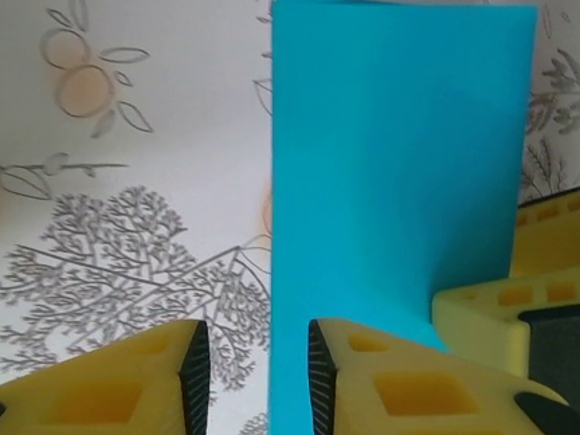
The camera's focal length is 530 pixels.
which way to nudge the arm for the sheet at (43, 2), left or right
1) right 2) left
2)
The sheet at (43, 2): still ahead of the fingertips after they advance 9 centimeters in the direction they face?
1) Yes 2) No
2)
